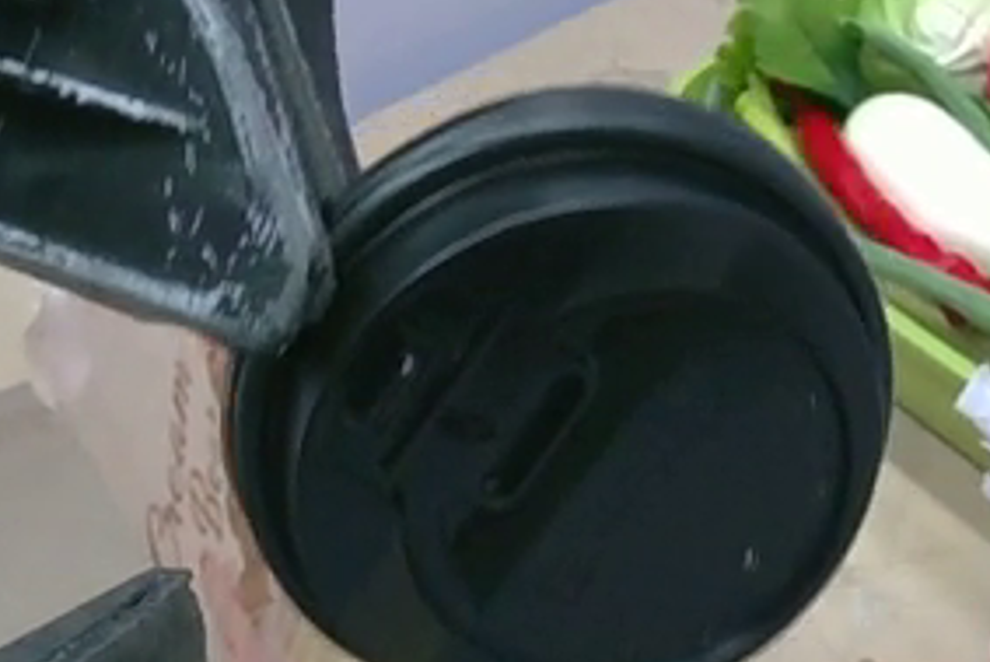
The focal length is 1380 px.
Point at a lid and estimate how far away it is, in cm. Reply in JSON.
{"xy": [564, 401], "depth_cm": 16.9}
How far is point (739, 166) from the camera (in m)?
0.164
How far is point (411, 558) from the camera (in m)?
0.175
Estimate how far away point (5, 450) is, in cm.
34.1
